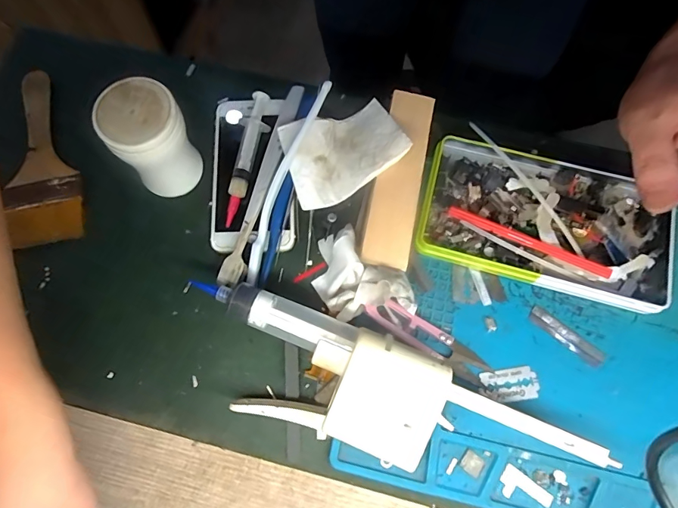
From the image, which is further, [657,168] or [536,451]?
[536,451]

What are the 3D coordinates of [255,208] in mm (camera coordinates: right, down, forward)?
(-63, -34, 317)

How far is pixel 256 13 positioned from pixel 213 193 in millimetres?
1118

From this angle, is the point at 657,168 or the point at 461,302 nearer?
the point at 657,168

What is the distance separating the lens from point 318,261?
334mm

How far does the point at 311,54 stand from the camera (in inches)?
51.41

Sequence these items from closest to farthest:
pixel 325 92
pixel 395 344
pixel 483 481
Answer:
pixel 395 344, pixel 483 481, pixel 325 92

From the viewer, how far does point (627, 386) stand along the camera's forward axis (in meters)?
0.320

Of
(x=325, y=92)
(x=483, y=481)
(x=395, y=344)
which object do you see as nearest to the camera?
(x=395, y=344)

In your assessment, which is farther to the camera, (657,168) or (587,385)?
(587,385)

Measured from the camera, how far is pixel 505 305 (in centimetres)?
32.9

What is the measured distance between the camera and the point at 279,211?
325mm

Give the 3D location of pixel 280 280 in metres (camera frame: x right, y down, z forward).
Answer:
(-0.046, 0.020, 0.327)

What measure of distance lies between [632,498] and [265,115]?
1.235 feet

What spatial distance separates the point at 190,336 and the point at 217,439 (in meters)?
0.076

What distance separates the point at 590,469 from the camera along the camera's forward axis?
0.972 feet

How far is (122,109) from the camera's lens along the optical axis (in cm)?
26.6

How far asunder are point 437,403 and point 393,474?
76 mm

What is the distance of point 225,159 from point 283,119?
58 millimetres

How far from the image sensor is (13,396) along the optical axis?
181 mm

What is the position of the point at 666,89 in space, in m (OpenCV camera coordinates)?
(0.200, -0.101, 0.277)

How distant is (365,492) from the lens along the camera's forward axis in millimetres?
290

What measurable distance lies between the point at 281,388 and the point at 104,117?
0.706ft
